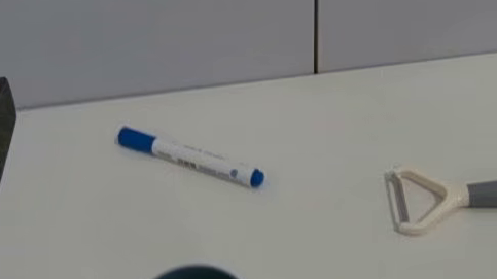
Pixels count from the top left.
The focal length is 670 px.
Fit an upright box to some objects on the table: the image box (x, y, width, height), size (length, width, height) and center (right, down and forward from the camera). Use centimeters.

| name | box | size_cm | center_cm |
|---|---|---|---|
| blue whiteboard marker | [117, 127, 147, 61] | [14.2, 1.6, 1.8] | [-5.5, 1.9, 59.4] |

